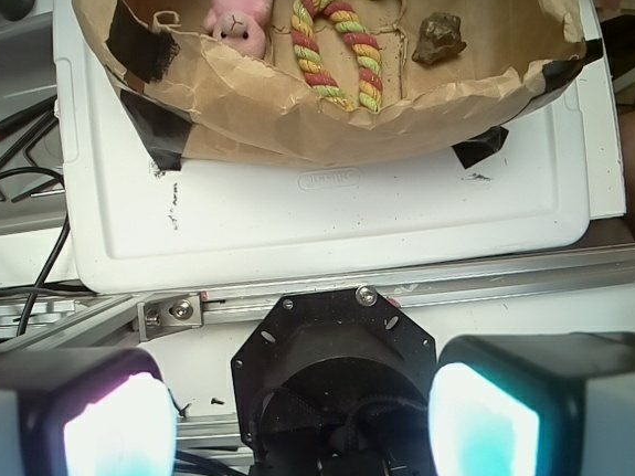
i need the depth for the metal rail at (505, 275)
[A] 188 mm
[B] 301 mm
B
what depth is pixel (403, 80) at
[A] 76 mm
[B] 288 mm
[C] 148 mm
B
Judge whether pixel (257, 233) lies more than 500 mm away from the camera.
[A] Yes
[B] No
B
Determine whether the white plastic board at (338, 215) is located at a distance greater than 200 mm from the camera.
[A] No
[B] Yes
B
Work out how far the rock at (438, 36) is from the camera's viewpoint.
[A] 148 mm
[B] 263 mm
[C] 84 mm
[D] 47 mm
B
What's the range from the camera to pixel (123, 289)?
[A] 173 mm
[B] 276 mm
B
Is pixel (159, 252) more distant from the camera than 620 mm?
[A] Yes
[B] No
B
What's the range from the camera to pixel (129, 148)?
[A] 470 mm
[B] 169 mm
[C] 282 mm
C
